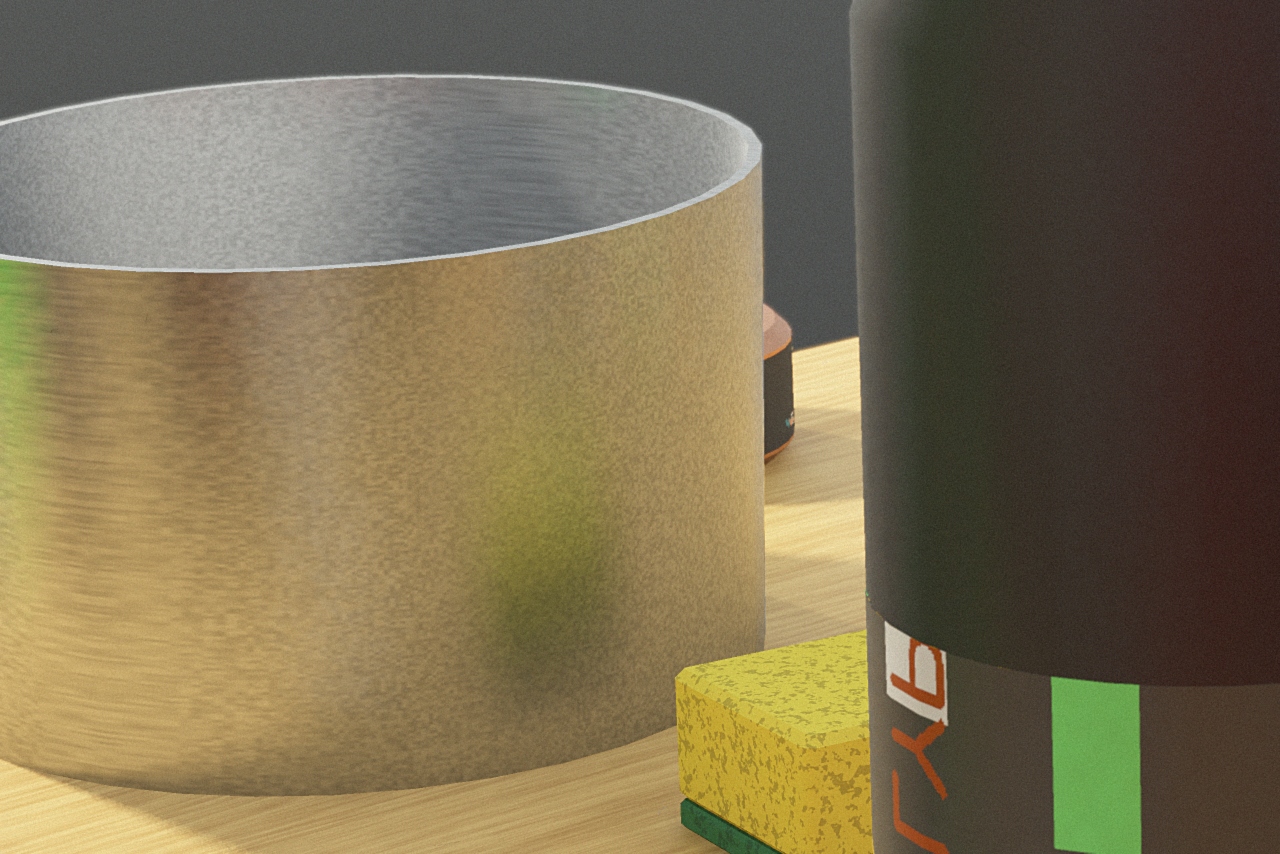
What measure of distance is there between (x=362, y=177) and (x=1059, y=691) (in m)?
0.61

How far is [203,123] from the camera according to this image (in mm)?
1190

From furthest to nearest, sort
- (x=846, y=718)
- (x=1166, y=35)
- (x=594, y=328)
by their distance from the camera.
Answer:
(x=594, y=328), (x=846, y=718), (x=1166, y=35)

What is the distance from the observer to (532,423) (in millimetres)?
1027

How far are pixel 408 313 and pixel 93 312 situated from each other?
0.07 metres

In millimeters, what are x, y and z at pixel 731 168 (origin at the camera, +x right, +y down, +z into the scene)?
(21, -59, 1126)

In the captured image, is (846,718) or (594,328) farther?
(594,328)

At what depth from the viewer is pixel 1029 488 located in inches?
23.83

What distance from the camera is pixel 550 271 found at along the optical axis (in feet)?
3.35

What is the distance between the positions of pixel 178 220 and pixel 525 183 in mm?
85

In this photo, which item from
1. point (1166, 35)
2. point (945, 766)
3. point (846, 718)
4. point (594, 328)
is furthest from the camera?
point (594, 328)

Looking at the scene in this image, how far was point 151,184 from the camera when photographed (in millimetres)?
1187

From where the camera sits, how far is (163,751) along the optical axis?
3.415 feet

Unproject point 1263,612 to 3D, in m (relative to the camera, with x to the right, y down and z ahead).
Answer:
(0.076, 0.023, 0.602)

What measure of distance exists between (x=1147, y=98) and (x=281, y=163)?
2.066 ft

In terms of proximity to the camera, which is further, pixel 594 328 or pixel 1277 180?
pixel 594 328

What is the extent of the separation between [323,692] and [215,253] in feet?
0.65

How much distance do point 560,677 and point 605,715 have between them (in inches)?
0.64

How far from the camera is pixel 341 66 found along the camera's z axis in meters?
5.10

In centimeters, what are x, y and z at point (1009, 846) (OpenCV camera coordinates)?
(4.7, 5.3, 62.0)

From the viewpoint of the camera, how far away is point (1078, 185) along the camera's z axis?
0.59 meters

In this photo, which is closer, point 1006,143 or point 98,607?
point 1006,143

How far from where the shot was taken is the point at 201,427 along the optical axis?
101.6cm
